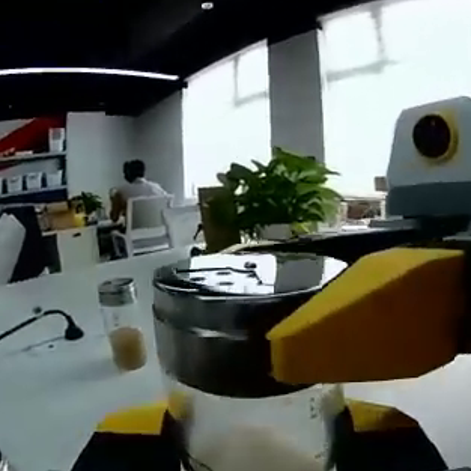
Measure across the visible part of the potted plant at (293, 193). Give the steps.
True size ≈ 37.0 cm
Opposite edges: (224, 193), (336, 193)
Size in the image = 336 - 224 = 112 px
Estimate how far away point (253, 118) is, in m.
3.23
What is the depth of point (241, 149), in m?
3.45
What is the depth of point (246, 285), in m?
0.07
